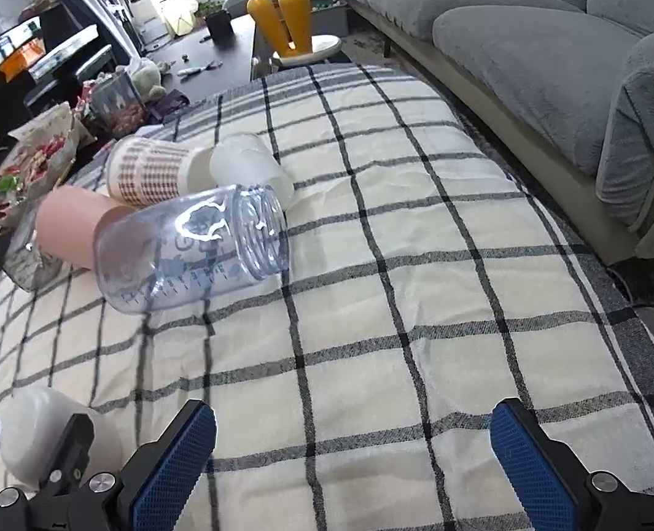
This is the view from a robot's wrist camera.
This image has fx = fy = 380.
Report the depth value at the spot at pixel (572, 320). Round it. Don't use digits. Eighteen centimetres.
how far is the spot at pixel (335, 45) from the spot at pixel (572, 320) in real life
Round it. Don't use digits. One hundred thirty-five centimetres.
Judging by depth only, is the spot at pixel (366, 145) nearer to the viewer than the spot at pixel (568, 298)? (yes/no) No.
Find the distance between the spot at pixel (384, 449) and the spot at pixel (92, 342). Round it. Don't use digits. Twenty-four centimetres.
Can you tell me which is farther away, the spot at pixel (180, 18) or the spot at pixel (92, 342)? The spot at pixel (180, 18).
